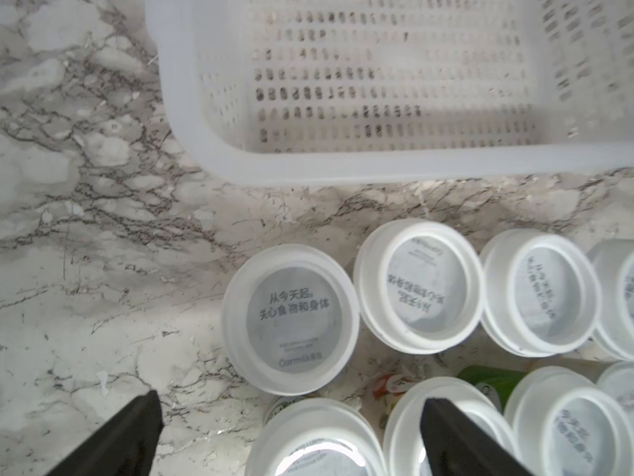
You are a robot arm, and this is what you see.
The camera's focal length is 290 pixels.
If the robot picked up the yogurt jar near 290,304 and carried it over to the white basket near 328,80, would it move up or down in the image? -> up
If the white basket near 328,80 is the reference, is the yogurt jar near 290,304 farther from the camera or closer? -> closer
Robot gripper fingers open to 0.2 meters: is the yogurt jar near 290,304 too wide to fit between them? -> no
